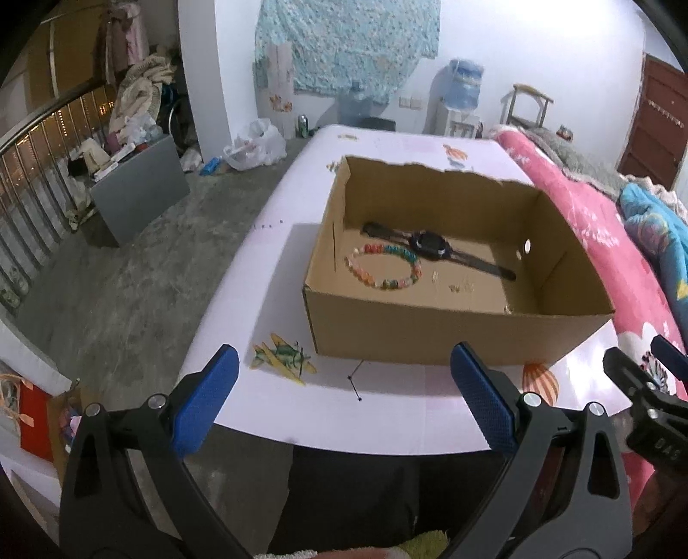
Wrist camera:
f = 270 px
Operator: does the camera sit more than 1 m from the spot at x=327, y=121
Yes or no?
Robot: yes
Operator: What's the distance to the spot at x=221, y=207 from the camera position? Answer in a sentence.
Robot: The photo places the spot at x=221, y=207 at a depth of 1.23 m.
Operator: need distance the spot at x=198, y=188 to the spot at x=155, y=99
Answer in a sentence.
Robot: The 3D distance between the spot at x=198, y=188 and the spot at x=155, y=99 comes to 0.77 m.
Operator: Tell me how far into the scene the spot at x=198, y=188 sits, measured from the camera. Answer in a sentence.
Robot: Looking through the camera, the spot at x=198, y=188 is about 1.37 m away.
